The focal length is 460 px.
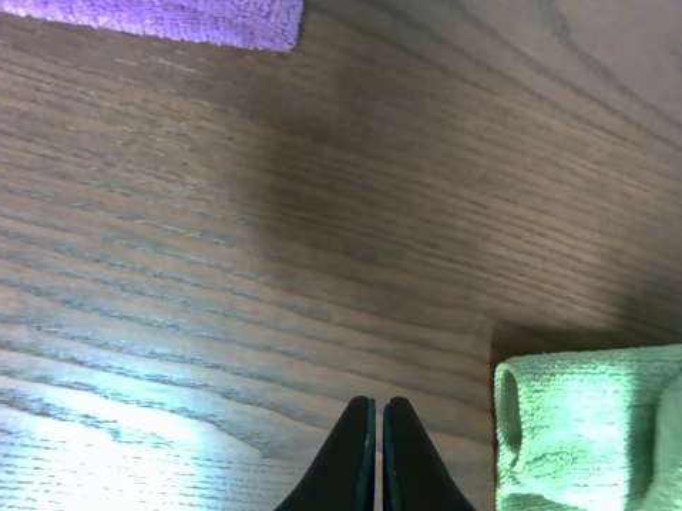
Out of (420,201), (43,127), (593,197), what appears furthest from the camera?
(593,197)

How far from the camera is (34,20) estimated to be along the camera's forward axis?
0.605 feet

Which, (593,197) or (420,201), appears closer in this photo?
(420,201)

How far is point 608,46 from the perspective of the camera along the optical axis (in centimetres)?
24.2

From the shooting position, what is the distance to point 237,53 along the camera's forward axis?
0.20 meters

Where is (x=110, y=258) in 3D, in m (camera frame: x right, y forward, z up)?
(-0.092, 0.192, -0.001)

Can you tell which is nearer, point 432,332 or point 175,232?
point 175,232

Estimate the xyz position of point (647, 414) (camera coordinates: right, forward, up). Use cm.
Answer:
(15.5, 22.1, -8.1)

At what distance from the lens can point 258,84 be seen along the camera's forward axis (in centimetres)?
20.3

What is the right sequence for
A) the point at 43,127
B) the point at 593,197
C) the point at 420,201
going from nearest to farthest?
the point at 43,127 → the point at 420,201 → the point at 593,197

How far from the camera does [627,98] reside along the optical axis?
0.804 feet

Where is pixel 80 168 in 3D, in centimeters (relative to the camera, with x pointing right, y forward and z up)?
(-10.2, 18.9, 3.4)

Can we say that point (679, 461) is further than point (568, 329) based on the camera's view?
No

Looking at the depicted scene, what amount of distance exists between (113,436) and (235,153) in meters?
0.13

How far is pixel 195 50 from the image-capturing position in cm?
19.7

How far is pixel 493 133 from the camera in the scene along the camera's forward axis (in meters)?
0.23

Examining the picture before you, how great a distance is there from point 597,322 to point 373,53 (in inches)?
7.21

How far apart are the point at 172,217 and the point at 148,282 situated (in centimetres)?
2.8

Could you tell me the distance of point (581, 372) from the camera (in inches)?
8.36

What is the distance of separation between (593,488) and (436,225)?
6.03 inches

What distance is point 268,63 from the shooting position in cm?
20.3

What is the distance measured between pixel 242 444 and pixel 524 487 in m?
0.14

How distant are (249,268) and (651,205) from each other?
0.734 feet
